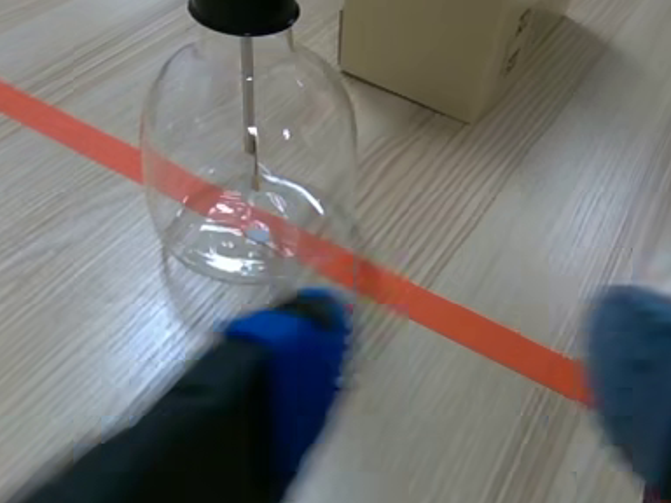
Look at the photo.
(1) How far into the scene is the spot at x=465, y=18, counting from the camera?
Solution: Roughly 374 mm
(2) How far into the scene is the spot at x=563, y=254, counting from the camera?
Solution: Roughly 345 mm
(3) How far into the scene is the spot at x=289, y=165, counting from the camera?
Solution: Roughly 287 mm
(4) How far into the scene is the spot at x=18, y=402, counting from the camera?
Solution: Roughly 280 mm
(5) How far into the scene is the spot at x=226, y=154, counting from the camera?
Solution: Roughly 278 mm
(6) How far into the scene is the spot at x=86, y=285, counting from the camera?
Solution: Roughly 321 mm
